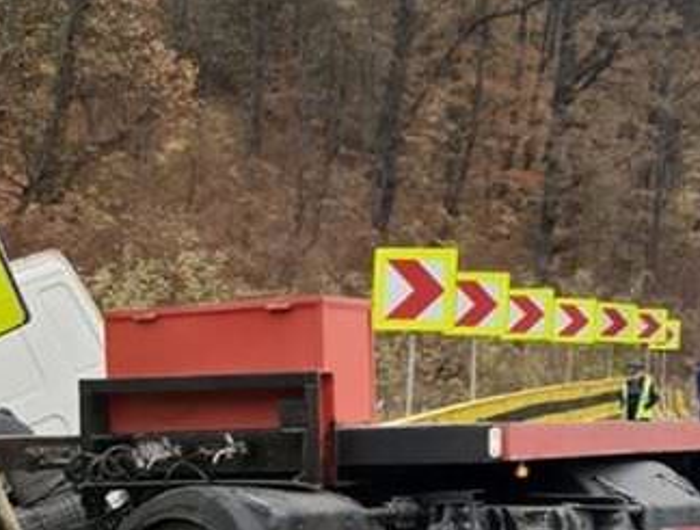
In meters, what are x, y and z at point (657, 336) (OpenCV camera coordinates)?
(4.02, 0.96, 21.28)

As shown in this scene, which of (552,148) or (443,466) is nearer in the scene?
(443,466)

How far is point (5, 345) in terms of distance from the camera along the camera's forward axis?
759 cm

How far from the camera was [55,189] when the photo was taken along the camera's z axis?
2224 cm

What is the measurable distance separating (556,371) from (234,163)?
918cm

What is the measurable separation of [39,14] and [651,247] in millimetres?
29099

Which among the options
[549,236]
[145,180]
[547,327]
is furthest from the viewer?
[549,236]

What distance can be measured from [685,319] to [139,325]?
42.8 m

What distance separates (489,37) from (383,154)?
6.58 m

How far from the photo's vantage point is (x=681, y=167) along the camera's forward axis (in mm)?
48586

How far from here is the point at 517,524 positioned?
5.64 metres

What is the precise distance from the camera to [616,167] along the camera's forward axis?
44801mm

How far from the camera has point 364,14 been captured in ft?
128

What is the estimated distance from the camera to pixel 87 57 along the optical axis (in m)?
22.0

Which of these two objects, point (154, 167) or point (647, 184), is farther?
point (647, 184)

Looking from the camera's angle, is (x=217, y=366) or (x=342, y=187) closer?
(x=217, y=366)

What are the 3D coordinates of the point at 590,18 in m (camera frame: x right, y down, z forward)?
(6.29, -6.47, 43.32)

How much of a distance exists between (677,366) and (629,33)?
898 centimetres

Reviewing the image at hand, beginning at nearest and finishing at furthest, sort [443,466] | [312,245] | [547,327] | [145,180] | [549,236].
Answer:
1. [443,466]
2. [547,327]
3. [145,180]
4. [312,245]
5. [549,236]

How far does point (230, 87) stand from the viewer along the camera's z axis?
3732 cm

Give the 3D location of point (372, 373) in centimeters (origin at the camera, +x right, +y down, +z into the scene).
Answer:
(9, 42, 615)

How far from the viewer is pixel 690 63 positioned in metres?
47.7

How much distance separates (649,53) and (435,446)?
4162 cm
